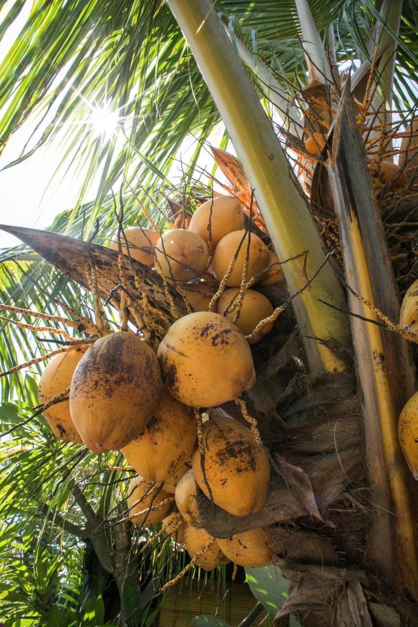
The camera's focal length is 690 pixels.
Q: How far into the scene is the cluster of coconuts at (177,387), counting from the camera?
A: approx. 1.4 m
Q: How far into the scene is the yellow coconut at (115,391), counting from the camera?
A: approx. 1.3 m
Q: How long is the cluster of coconuts at (177,387) physically?
A: approx. 0.7 m
